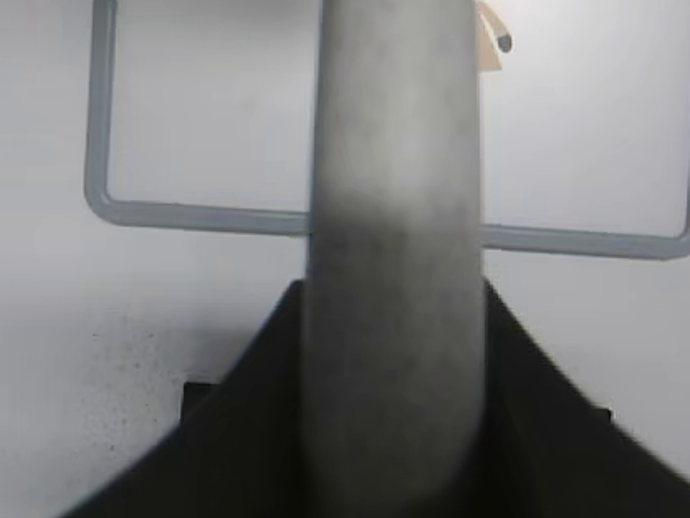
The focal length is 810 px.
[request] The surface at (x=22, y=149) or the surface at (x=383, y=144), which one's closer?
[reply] surface at (x=383, y=144)
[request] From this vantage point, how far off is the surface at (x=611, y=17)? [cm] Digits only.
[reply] 27.4
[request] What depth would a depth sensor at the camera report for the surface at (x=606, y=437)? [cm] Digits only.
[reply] 7.9
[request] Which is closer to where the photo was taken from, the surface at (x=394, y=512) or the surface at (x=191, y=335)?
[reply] surface at (x=394, y=512)
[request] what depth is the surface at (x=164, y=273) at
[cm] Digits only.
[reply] 30.1
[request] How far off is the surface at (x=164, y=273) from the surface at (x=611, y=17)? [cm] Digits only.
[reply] 18.4
